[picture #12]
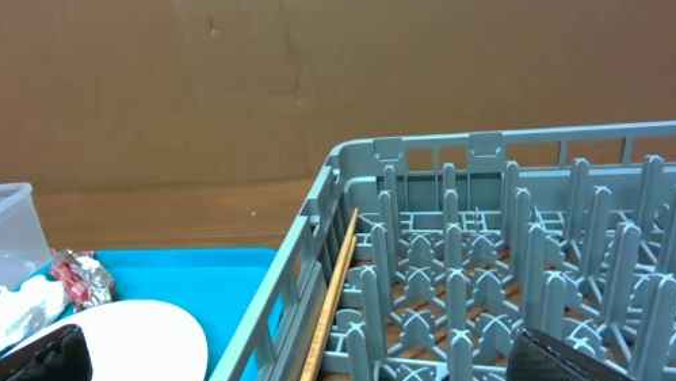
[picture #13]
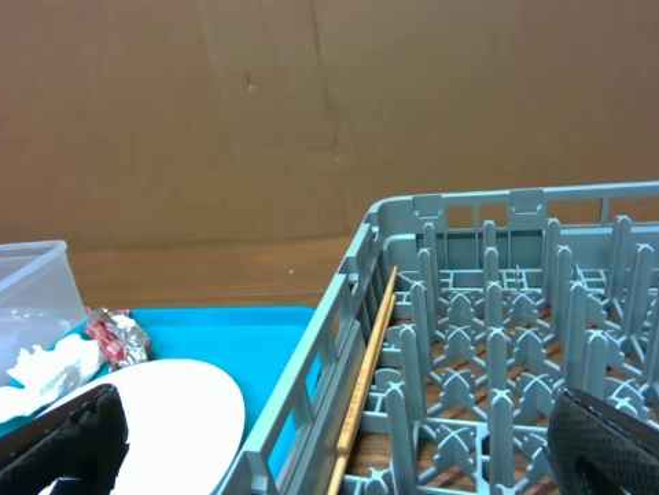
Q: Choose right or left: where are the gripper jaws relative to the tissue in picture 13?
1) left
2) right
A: 2)
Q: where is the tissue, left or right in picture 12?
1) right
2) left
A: 2)
